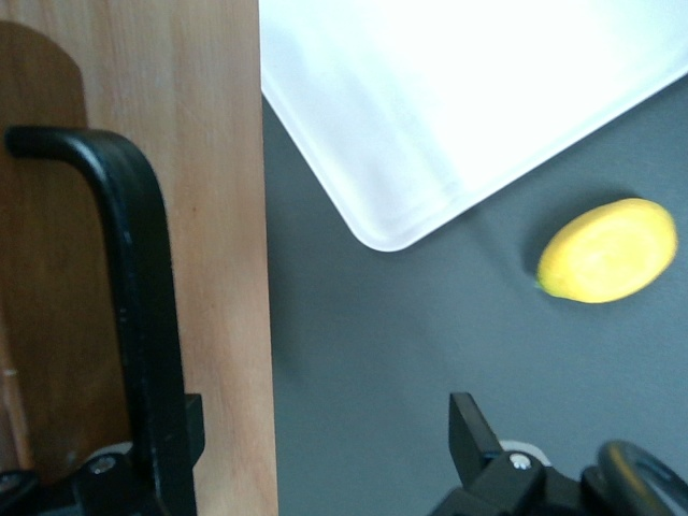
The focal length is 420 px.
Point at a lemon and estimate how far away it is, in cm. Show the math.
Pixel: (615, 247)
Edge pixels: (589, 210), (624, 296)
Size in pixels = sqrt((624 - 589)^2 + (296 - 210)^2) = 93 px
Actual size ≈ 5.8 cm
Depth = focal length * actual size / size in pixels = 420 * 5.8 / 93 = 26.2 cm
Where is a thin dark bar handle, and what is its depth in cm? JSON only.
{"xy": [115, 169], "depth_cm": 8.6}
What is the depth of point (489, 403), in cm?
35.2
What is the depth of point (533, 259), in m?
0.31
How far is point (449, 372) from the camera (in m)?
0.36
